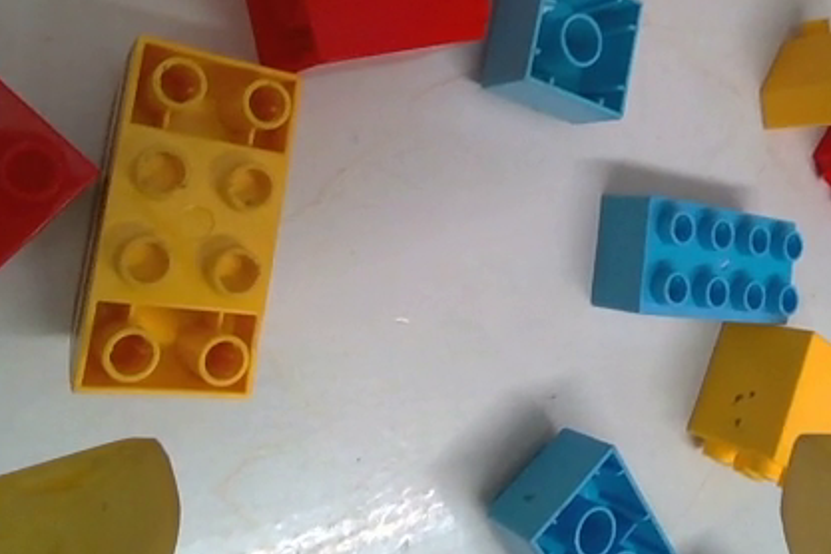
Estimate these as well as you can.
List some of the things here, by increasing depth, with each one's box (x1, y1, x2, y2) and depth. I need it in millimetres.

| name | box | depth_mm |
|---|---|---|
| yellow toy brick | [74, 38, 297, 397] | 141 |
| blue toy brick | [592, 195, 803, 323] | 208 |

